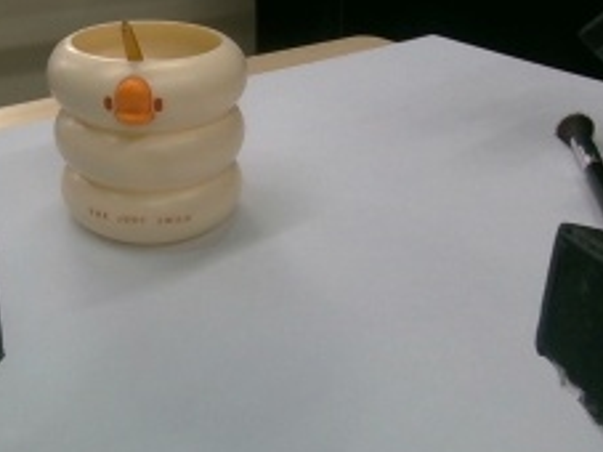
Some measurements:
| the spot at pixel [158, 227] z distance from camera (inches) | 11.3 |
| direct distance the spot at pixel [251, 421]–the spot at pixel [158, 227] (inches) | 4.5 |
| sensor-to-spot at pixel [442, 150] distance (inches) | 17.2 |
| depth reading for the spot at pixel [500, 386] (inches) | 9.7 |
